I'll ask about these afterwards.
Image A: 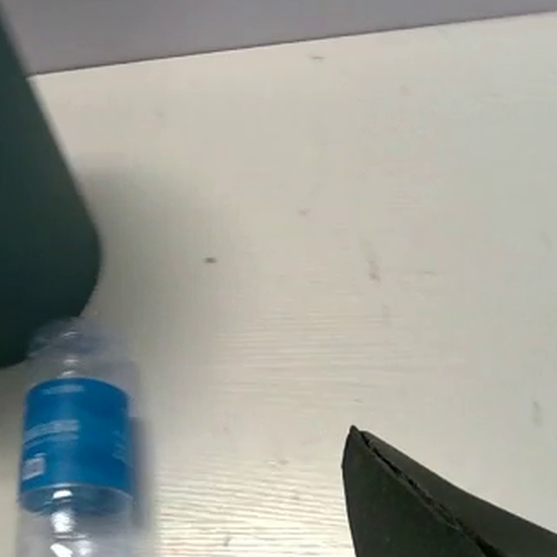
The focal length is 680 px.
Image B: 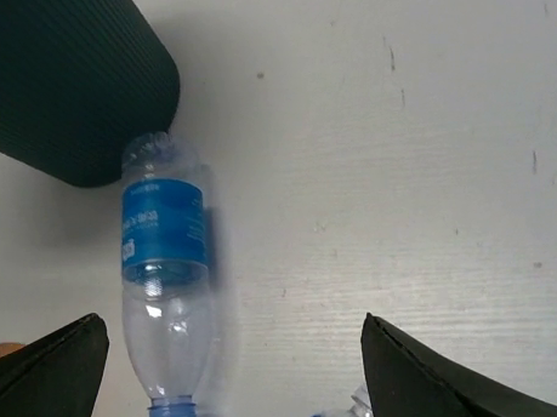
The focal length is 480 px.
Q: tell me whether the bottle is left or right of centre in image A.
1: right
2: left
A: 2
